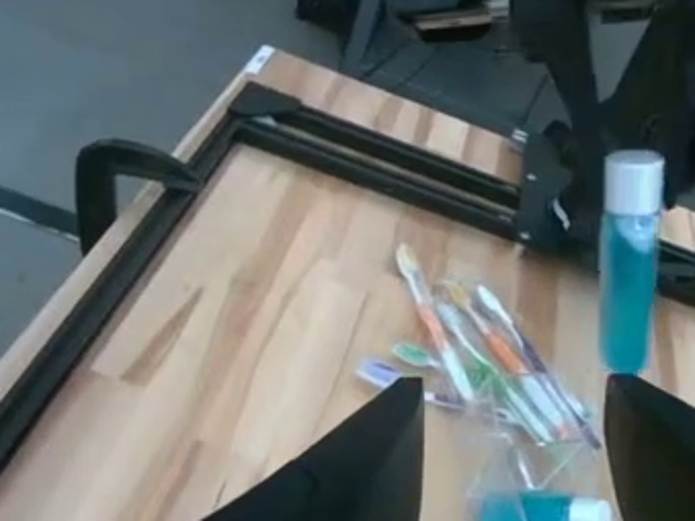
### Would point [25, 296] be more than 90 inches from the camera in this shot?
No

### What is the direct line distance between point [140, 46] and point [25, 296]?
39.4 inches

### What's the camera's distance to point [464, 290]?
24.7 inches

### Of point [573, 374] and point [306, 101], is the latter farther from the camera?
Yes

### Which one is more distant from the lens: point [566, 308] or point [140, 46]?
Point [140, 46]

